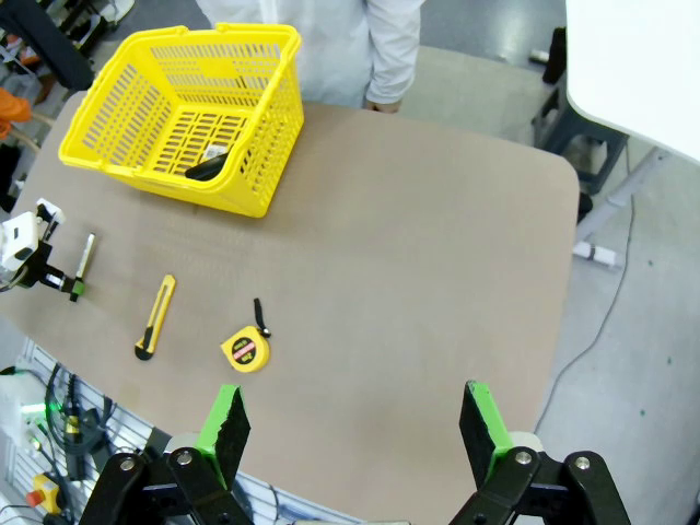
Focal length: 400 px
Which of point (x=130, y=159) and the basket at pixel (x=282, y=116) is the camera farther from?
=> point (x=130, y=159)
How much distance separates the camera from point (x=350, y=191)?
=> 23.2 inches
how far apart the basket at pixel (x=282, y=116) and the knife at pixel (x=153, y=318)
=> 14.6 inches
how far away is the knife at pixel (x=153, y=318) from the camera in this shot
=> 22.9 inches
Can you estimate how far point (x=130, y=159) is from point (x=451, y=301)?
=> 23.1 inches
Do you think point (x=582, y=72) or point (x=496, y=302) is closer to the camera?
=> point (x=496, y=302)
